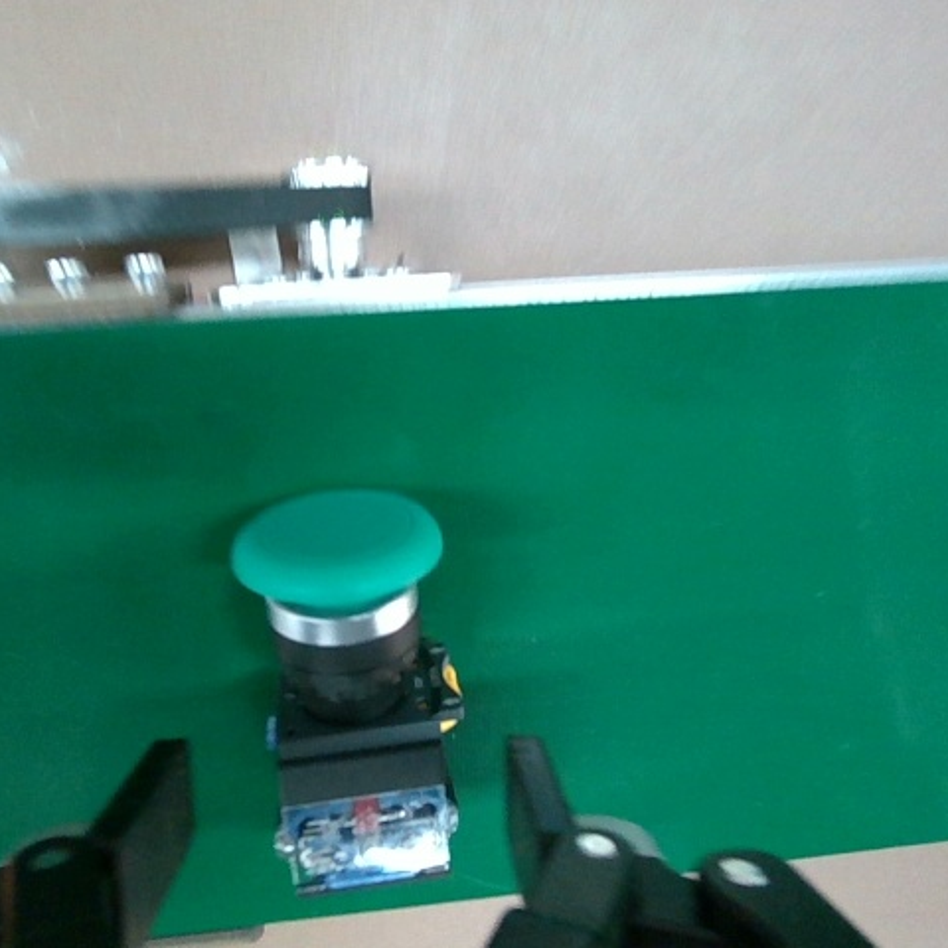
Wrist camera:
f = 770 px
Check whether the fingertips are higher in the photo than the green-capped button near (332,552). No.
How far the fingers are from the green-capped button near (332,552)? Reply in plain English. Right now, the green-capped button near (332,552) is 0.053 metres from the gripper tips.
